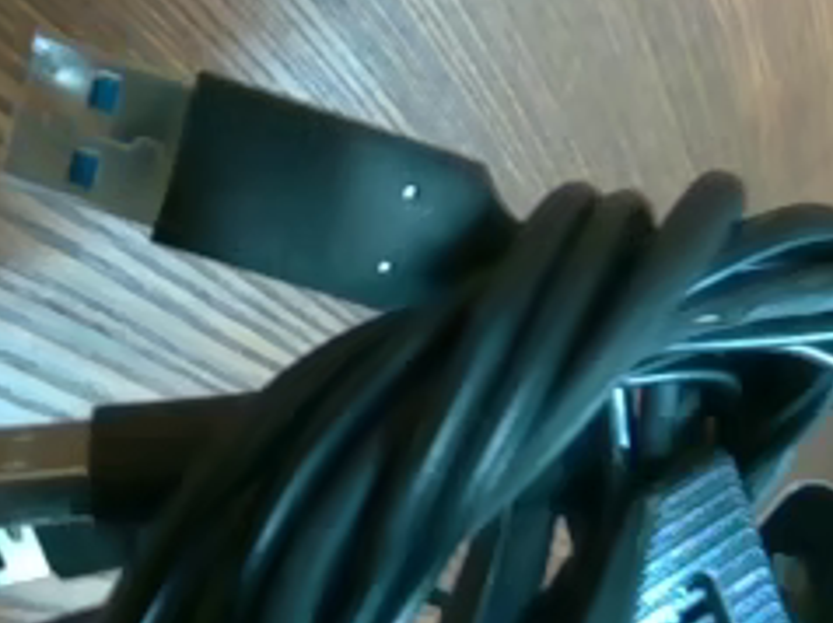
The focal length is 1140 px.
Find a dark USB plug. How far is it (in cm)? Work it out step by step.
Position in the image: (278, 187)
Edges: (231, 265), (286, 99)
Size in the image = √((286 - 231)² + (265 - 99)²) = 175 px
True size ≈ 1.6 cm
Depth = focal length · true size / size in the image = 1140 · 1.6 / 175 = 10.4 cm
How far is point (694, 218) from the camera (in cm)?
10.9
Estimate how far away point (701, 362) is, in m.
0.125
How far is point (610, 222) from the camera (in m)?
0.106
